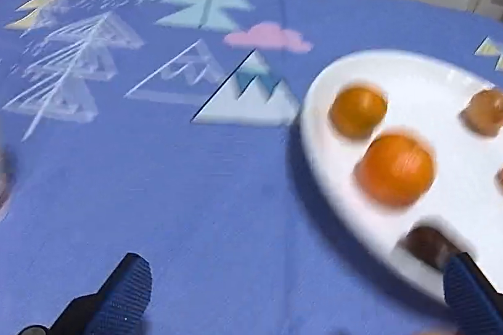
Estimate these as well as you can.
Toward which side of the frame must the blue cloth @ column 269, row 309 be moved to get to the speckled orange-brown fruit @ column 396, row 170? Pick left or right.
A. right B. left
A
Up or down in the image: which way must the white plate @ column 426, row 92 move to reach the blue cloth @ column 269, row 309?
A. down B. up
A
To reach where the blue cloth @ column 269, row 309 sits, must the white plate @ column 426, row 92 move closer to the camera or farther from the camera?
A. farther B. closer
B
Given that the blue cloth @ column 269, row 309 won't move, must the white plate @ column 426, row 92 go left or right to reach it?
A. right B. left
B
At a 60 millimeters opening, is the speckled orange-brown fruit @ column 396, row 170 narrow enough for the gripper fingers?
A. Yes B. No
A
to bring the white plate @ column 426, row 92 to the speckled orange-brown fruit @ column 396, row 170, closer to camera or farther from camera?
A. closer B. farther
A
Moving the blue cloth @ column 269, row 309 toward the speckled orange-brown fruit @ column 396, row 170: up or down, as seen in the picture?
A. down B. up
B
